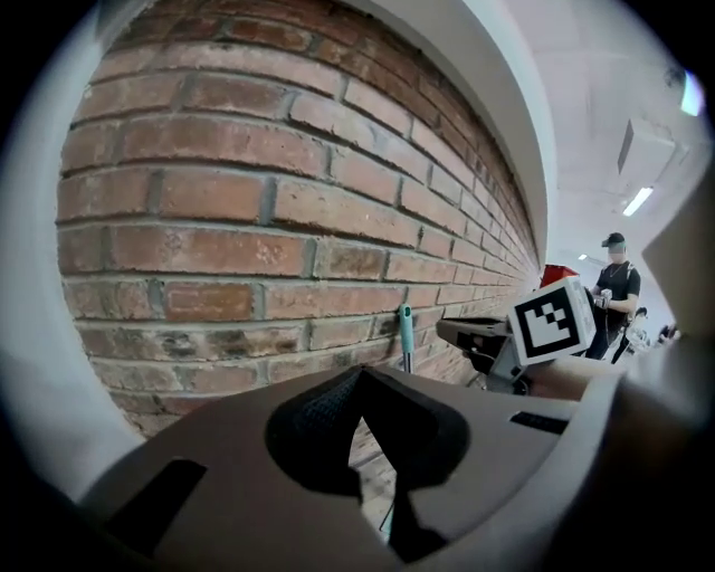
Query: What depth does the camera see the spot at x=379, y=209 at (centimeters)?
Result: 22.7
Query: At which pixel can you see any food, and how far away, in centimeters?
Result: not in the image
Query: Where along the depth axis is the handle @ x=407, y=332, counting from the camera (centimeters)?
Result: 30.8
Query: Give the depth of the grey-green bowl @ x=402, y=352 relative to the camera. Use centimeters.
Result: no grey-green bowl in this image
